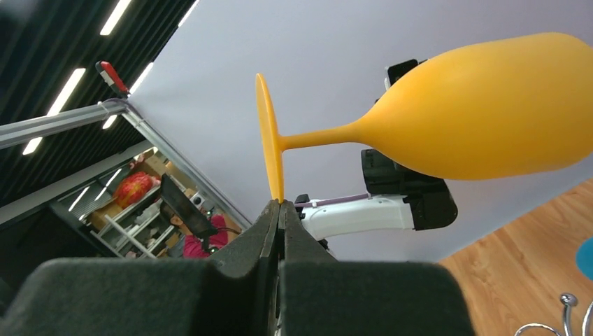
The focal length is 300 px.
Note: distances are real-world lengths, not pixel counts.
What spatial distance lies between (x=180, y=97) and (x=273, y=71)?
28.0 cm

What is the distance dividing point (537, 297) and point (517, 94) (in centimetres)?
64.5

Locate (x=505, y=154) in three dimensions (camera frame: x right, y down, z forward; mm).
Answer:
(100, -6, 140)

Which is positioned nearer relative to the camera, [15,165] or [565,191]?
[565,191]

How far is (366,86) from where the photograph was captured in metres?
0.75

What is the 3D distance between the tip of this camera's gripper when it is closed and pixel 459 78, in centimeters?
10.4

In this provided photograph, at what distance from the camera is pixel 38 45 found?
2097 millimetres

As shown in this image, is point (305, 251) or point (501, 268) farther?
point (501, 268)

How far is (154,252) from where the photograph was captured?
4.16 metres

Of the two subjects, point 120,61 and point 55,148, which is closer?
point 120,61

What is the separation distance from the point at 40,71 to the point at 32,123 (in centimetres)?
227.8

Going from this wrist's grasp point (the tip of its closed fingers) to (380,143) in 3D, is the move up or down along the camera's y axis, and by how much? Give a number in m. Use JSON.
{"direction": "up", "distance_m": 0.031}

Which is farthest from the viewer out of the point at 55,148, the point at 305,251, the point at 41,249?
the point at 41,249

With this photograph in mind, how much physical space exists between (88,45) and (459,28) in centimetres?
284.5

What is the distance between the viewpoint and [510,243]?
70.4cm

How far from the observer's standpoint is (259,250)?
8.3 cm

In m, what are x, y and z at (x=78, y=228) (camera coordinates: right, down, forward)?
(-2.857, 0.828, 3.957)

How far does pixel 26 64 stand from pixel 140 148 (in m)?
2.71

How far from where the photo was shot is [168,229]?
14.273 ft

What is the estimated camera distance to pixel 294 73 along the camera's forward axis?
0.77m

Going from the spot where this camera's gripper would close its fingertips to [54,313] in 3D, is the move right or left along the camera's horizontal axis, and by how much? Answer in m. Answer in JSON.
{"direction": "left", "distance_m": 0.018}

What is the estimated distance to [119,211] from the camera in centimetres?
418.1

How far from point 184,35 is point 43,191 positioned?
4.25m

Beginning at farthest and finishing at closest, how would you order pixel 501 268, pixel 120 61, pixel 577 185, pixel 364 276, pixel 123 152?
1. pixel 123 152
2. pixel 120 61
3. pixel 577 185
4. pixel 501 268
5. pixel 364 276

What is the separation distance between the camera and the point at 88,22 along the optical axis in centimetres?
228.1

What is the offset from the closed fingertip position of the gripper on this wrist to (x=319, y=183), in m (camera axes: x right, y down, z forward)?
(0.080, 0.029, 0.719)

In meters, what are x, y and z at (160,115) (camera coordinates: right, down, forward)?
(-0.389, -0.149, 0.874)
